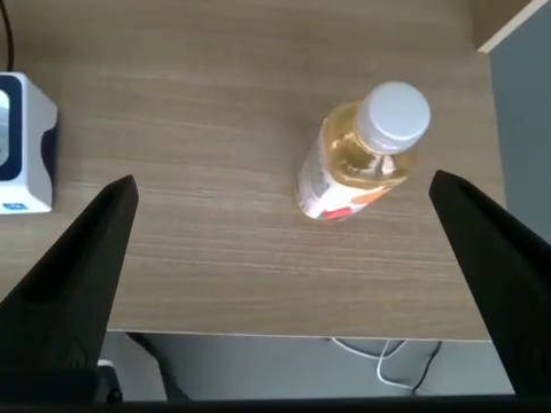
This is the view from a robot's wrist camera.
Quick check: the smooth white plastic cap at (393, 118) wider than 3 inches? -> No.
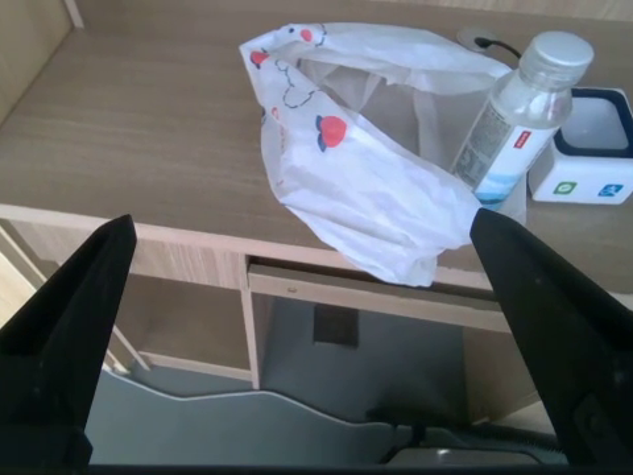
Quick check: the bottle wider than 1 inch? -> Yes.
